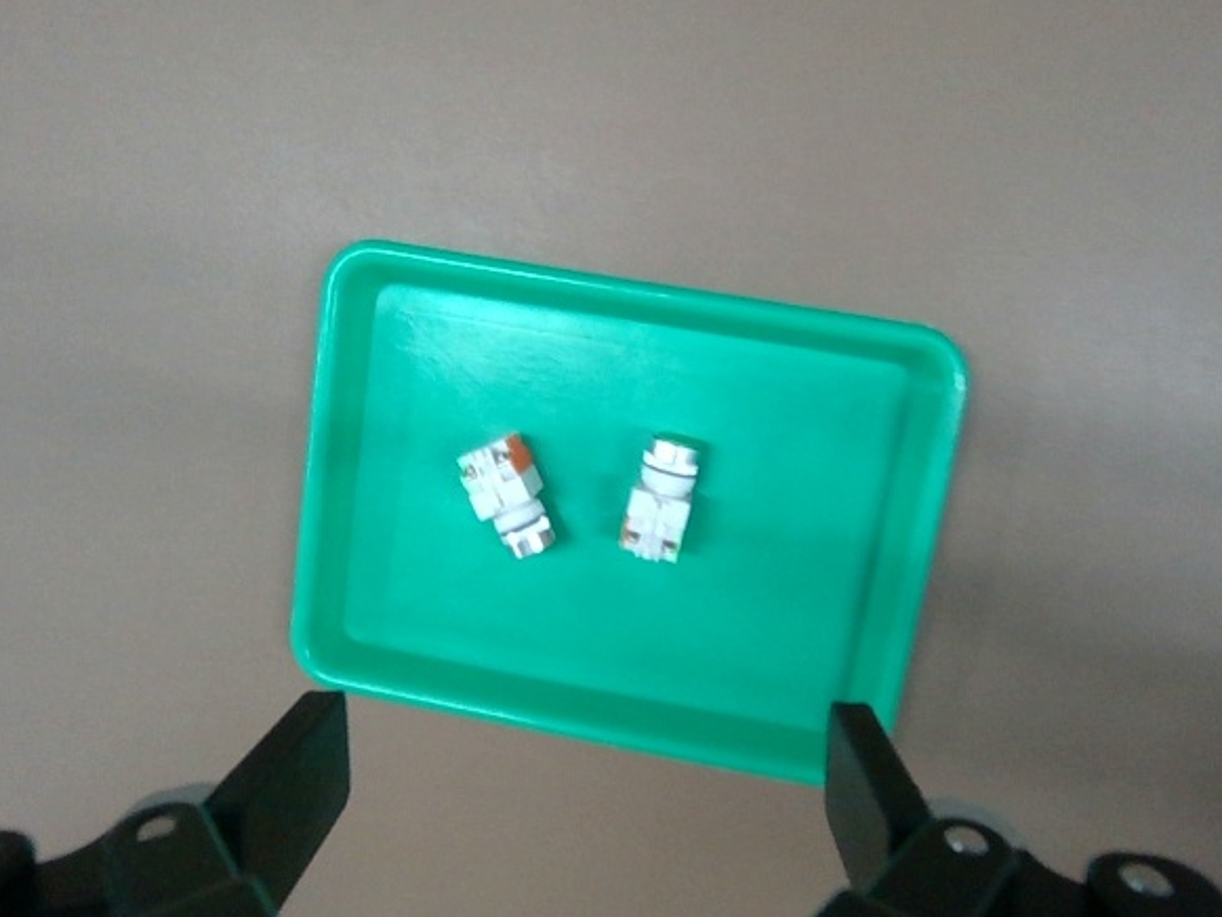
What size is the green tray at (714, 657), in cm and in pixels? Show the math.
True span ≈ 33.9 cm
Edge pixels: (307, 467), (929, 564)
Span in the image = √((929 − 307)² + (564 − 467)²) = 630 px
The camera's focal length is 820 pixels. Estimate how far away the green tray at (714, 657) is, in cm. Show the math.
Distance from the camera = focal length × true span / span in the image = 820 × 33.9 / 630 = 44.1 cm
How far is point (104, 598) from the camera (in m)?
0.49
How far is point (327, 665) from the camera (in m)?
0.47
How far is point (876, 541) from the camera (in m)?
0.45
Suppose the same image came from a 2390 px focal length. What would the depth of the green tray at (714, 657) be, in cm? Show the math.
Distance from the camera = focal length × true span / span in the image = 2390 × 33.9 / 630 = 128.6 cm
